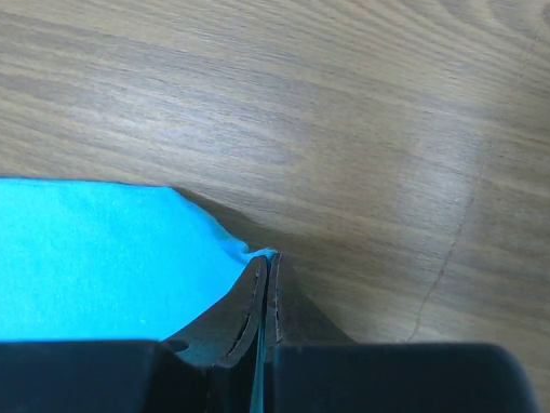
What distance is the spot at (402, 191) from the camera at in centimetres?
18
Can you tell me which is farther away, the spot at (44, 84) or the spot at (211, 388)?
spot at (44, 84)
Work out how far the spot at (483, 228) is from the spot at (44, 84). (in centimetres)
21
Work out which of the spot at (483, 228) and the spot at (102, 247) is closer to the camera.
spot at (483, 228)
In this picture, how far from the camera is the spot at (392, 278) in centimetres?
18
